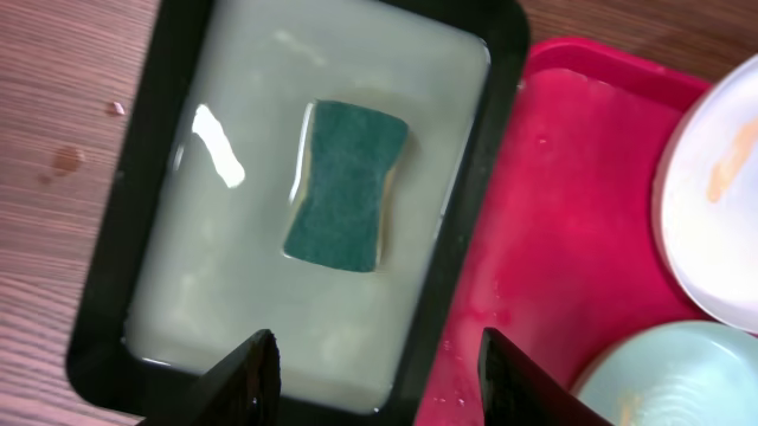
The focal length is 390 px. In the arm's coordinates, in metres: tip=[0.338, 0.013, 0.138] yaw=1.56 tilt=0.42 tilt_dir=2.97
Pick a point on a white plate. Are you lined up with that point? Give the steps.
White plate: at (675, 379)
Going straight down, the gripper lands at: (361, 265)
Gap right in the image: about 0.215 m
Gap up in the image: about -0.082 m
Image right, in the arm's axes = (cos(yaw), sin(yaw)) = (cos(1.56), sin(1.56)) = (0.011, 1.000)
Image up, in the arm's axes = (-sin(yaw), cos(yaw)) = (-1.000, 0.011)
Move = gap right * image right + gap up * image up = 0.215 * (0.011, 1.000) + (-0.082) * (-1.000, 0.011) = (0.084, 0.214) m
New position = tip + move = (0.338, 0.013) + (0.084, 0.214) = (0.422, 0.227) m
Length of the move = sqrt(0.084^2 + 0.214^2) = 0.230 m
Lined up (within 0.02 m)? 0.230 >= 0.02, so no
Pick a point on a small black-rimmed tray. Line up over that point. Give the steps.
Small black-rimmed tray: at (127, 380)
Going straight down, the gripper lands at: (361, 265)
Gap right in the image: about -0.134 m
Gap up in the image: about -0.069 m
Image right, in the arm's axes = (cos(yaw), sin(yaw)) = (cos(1.56), sin(1.56)) = (0.011, 1.000)
Image up, in the arm's axes = (-sin(yaw), cos(yaw)) = (-1.000, 0.011)
Move = gap right * image right + gap up * image up = -0.134 * (0.011, 1.000) + (-0.069) * (-1.000, 0.011) = (0.068, -0.135) m
New position = tip + move = (0.338, 0.013) + (0.068, -0.135) = (0.406, -0.122) m
Length of the move = sqrt(0.068^2 + (-0.135)^2) = 0.151 m
Lined up before the move (within 0.02 m)? 0.151 >= 0.02, so no
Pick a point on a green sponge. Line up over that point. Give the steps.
Green sponge: at (353, 141)
Going straight down, the gripper lands at: (361, 265)
Gap right in the image: about -0.005 m
Gap up in the image: about 0.069 m
Image right, in the arm's axes = (cos(yaw), sin(yaw)) = (cos(1.56), sin(1.56)) = (0.011, 1.000)
Image up, in the arm's axes = (-sin(yaw), cos(yaw)) = (-1.000, 0.011)
Move = gap right * image right + gap up * image up = -0.005 * (0.011, 1.000) + 0.069 * (-1.000, 0.011) = (-0.069, -0.004) m
New position = tip + move = (0.338, 0.013) + (-0.069, -0.004) = (0.269, 0.009) m
Length of the move = sqrt((-0.069)^2 + (-0.004)^2) = 0.069 m
Lined up before the move (within 0.02 m)? 0.069 >= 0.02, so no
